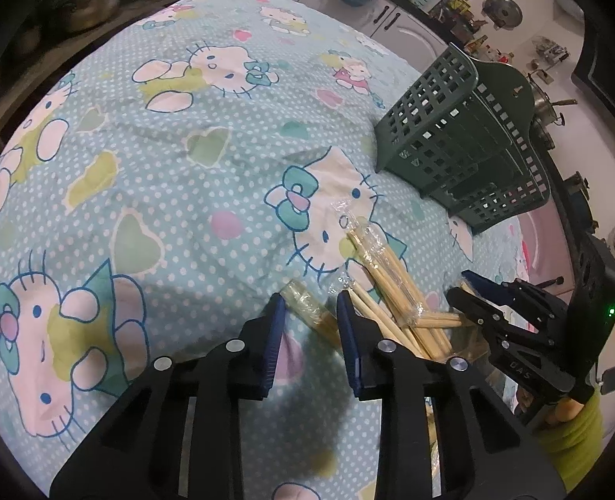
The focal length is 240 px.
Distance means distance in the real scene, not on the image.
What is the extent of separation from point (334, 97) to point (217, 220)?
0.173 m

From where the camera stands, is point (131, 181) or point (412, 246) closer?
point (131, 181)

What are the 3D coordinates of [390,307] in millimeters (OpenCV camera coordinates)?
(54, 38, 148)

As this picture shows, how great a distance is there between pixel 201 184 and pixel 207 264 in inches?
1.73

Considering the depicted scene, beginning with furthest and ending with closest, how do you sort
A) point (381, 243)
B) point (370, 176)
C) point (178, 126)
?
point (370, 176) → point (381, 243) → point (178, 126)

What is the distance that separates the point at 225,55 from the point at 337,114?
4.84 inches

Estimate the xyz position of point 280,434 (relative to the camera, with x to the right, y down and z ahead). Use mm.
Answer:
(-13, 93, 95)

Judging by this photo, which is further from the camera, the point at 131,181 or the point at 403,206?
the point at 403,206

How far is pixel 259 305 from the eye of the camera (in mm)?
113

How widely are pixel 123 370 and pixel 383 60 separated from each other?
1.733ft

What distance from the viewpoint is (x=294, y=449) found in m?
0.094

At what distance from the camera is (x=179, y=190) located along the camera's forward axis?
0.110m

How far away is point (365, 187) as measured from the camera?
17.3 centimetres

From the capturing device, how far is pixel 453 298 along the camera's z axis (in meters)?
0.173

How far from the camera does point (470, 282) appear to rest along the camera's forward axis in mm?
188

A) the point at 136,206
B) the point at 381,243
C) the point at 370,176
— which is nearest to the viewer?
the point at 136,206

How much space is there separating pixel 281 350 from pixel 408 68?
0.575 meters

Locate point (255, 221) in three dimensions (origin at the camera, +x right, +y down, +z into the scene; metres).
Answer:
(-0.028, -0.015, 0.125)

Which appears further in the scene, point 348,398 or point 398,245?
point 398,245

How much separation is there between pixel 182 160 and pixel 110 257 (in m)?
0.066

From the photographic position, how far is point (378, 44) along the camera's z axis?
375mm

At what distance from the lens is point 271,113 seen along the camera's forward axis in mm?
155

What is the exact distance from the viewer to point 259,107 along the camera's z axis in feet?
0.501
